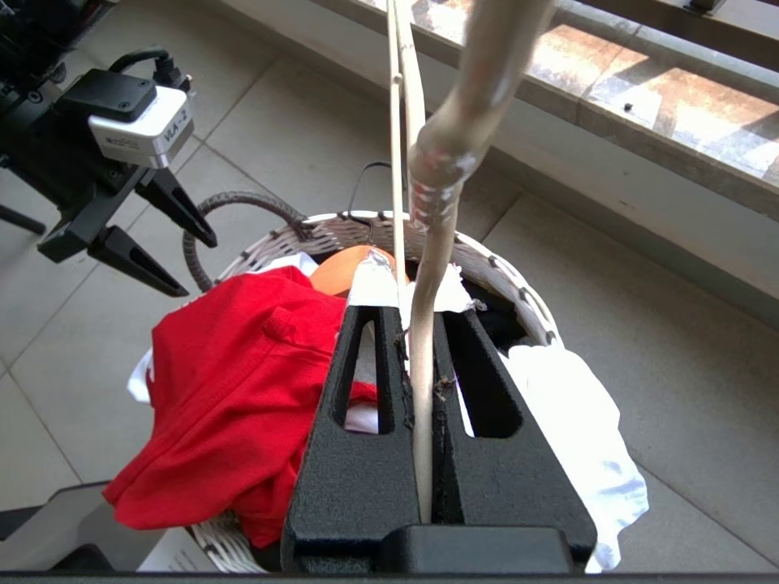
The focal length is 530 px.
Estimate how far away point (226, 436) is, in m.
0.37
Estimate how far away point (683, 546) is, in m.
0.60
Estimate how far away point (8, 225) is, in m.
1.18
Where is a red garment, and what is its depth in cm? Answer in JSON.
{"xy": [244, 345], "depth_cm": 39.8}
